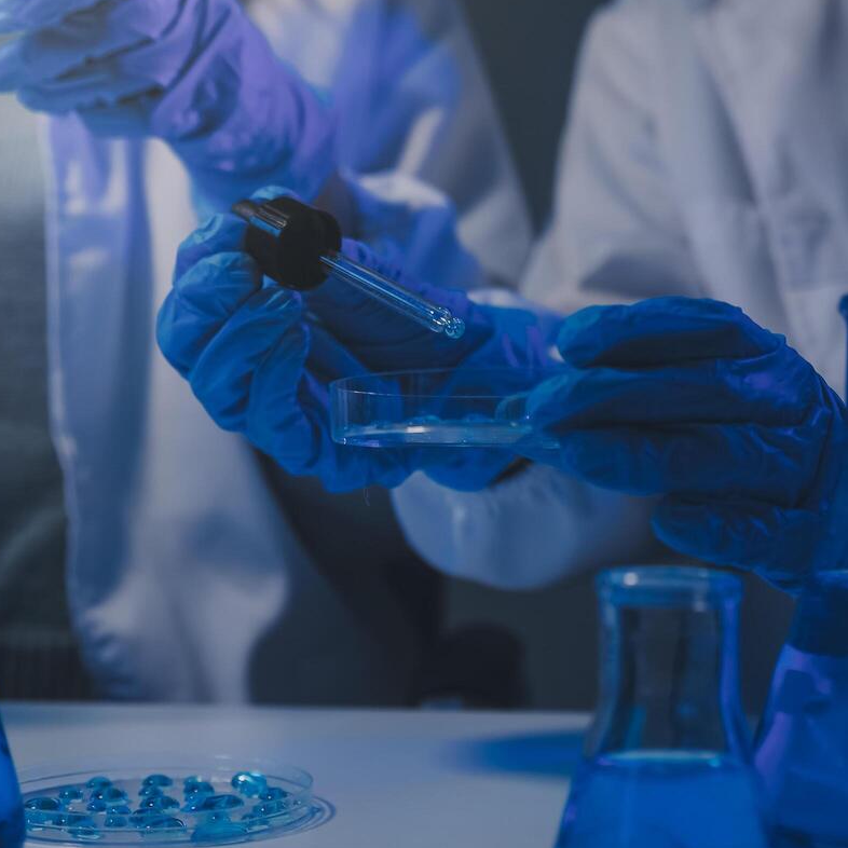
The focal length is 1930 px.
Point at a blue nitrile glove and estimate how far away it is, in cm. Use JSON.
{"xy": [753, 454], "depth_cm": 62.3}
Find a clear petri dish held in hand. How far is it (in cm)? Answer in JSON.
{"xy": [438, 409], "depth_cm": 64.2}
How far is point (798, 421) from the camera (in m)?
0.641
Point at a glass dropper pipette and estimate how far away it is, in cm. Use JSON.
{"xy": [320, 257], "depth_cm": 65.5}
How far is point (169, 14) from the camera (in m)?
0.737
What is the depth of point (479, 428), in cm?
62.8
